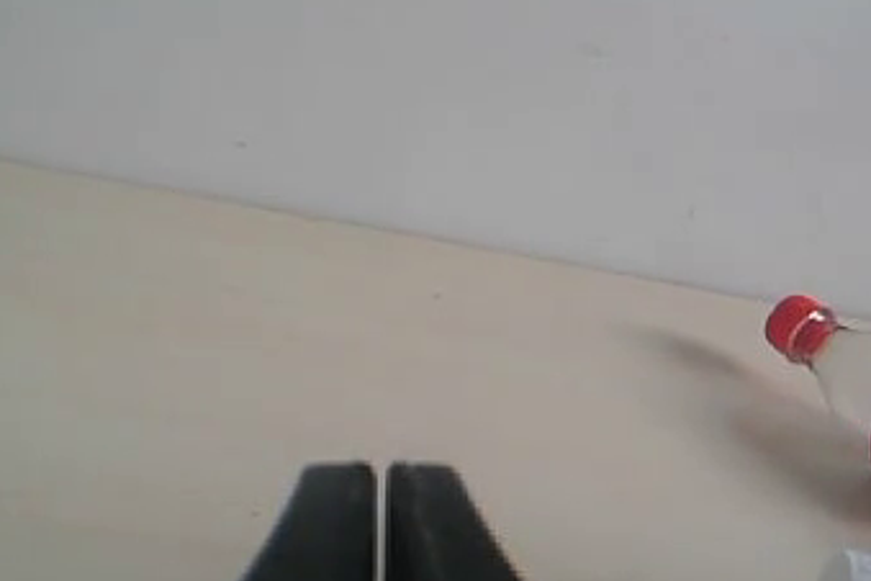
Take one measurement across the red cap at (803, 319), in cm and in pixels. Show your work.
Physical size ≈ 3.2 cm
Opposite edges: (777, 350), (821, 300)
Size in pixels = √((821 − 777)² + (350 − 300)²) = 67 px
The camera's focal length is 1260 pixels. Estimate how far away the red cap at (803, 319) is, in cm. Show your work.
Distance = focal length × physical size / size in pixels = 1260 × 3.2 / 67 = 60.2 cm
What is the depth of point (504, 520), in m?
0.490
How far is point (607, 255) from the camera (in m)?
0.718
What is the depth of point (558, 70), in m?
0.665
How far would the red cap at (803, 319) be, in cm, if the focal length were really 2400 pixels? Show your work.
Distance = focal length × physical size / size in pixels = 2400 × 3.2 / 67 = 114.6 cm
